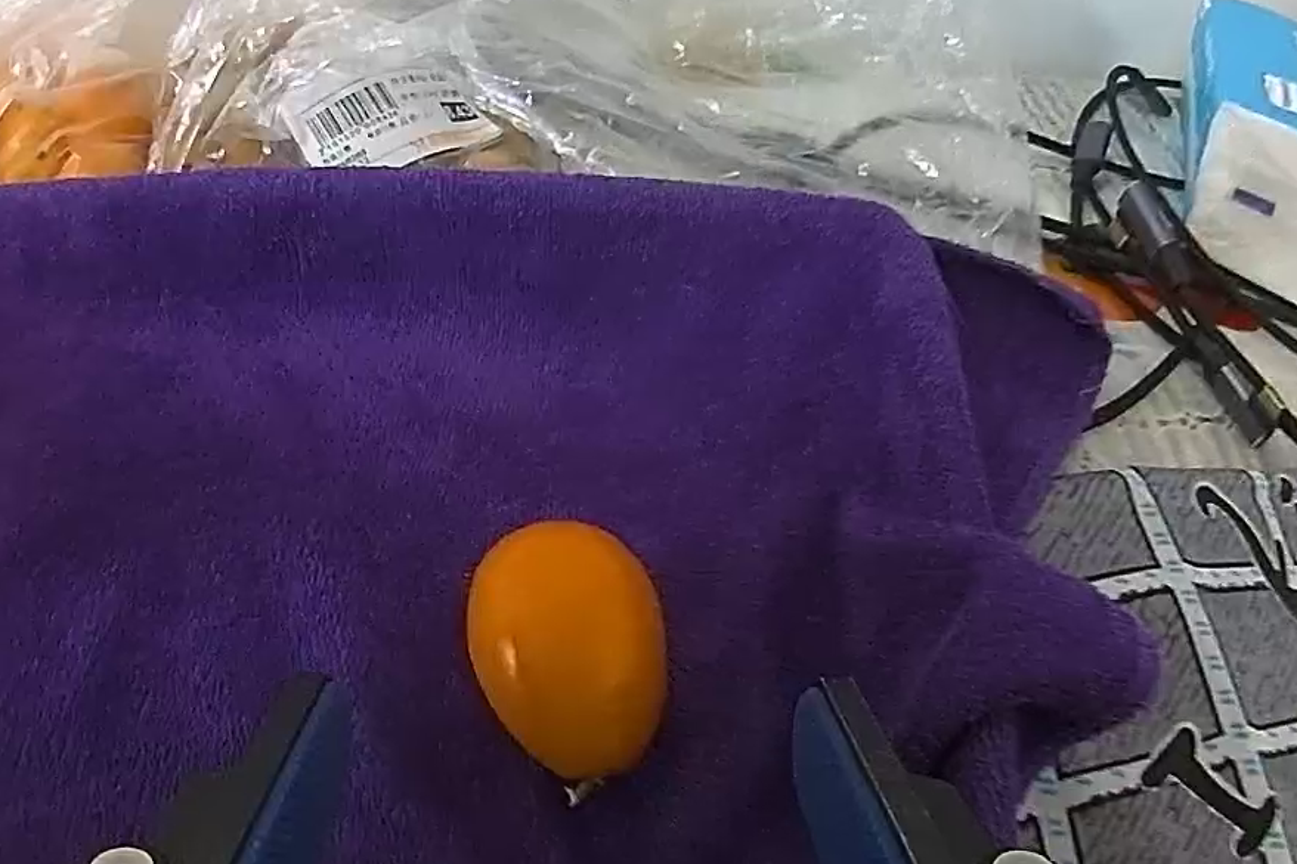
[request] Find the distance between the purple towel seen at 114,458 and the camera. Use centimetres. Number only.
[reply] 18.9
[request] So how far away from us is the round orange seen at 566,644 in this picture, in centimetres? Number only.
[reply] 13.2
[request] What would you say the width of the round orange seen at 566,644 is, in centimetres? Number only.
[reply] 3.0
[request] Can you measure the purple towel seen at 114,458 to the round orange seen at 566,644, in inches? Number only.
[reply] 4.8
